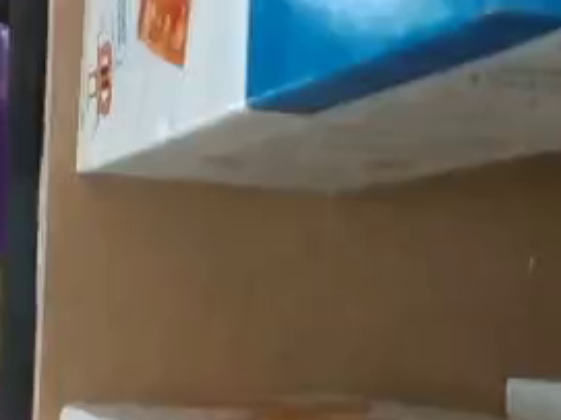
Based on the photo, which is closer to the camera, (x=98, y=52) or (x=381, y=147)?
(x=381, y=147)

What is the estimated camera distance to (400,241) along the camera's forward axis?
0.36 metres

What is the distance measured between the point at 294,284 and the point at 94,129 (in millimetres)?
73

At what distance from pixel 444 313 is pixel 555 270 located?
1.60 inches

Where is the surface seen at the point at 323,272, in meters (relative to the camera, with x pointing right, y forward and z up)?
(0.012, 0.347, -0.017)

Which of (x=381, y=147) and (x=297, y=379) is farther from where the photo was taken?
(x=297, y=379)

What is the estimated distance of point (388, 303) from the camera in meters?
0.35

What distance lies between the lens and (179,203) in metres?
0.33

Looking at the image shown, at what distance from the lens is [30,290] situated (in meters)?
0.34

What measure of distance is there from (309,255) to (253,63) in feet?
0.49

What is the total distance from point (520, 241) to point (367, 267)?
52 millimetres

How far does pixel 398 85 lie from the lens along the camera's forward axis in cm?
17.5

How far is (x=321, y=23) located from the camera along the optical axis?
0.573 feet

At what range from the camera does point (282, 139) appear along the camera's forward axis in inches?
9.39

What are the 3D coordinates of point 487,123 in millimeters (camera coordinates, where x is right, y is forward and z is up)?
(35, 207, 15)

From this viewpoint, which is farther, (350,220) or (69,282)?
(350,220)

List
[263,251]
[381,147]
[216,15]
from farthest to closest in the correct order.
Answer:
[263,251] > [381,147] > [216,15]

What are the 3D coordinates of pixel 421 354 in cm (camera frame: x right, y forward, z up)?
(4.0, 35.7, -4.2)

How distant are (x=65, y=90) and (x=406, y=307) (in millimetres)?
113

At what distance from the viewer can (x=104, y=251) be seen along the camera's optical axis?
32.6 centimetres

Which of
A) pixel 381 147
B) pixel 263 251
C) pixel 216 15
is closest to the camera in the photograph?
pixel 216 15

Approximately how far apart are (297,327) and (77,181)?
0.07 m

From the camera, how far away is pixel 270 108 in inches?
7.92
